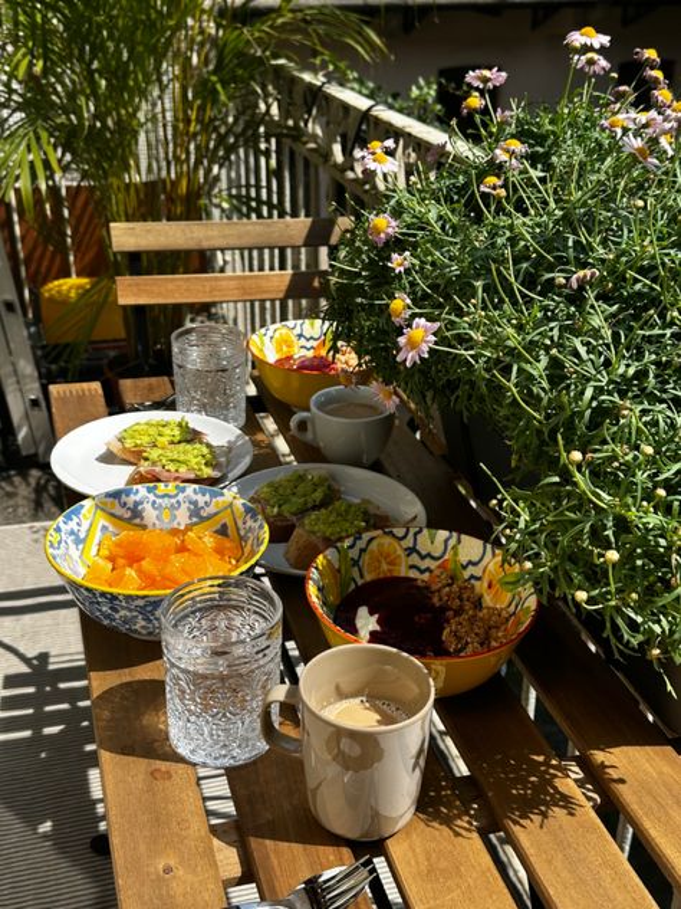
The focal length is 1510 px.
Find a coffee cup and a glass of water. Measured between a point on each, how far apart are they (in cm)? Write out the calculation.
Coffee cup: at (358, 737), depth ~ 89.3 cm
Glass of water: at (220, 666), depth ~ 98.2 cm
Offset in the image plane ~ 9.4 cm
Depth offset = 98.2 - 89.3 = 8.9 cm
Distance = sqrt(offset in the image plane**2 + depth offset**2) = sqrt(9.4**2 + 8.9**2) = 12.9 cm
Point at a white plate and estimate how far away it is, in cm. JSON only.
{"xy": [115, 472], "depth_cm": 129.1}
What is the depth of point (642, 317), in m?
0.98
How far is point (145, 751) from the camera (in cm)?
100.1
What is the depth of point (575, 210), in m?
1.05
